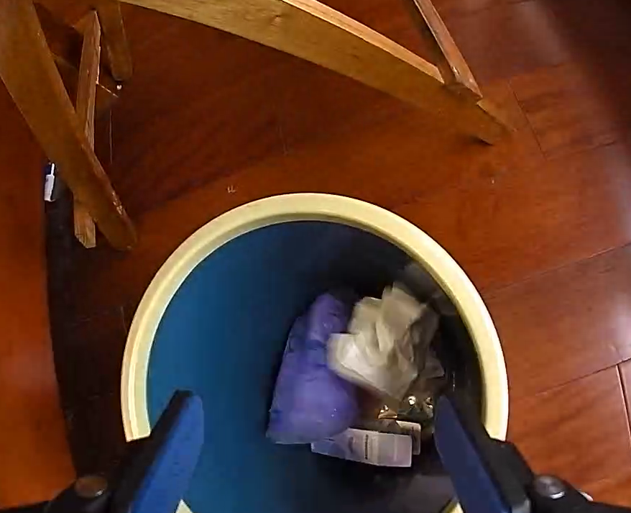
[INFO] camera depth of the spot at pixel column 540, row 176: 18in.
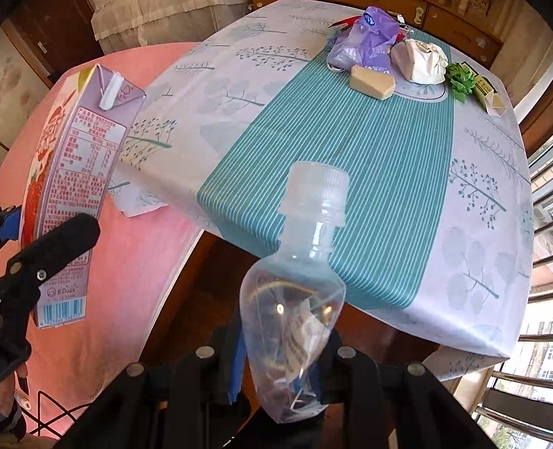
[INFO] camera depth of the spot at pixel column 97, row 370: 15in.
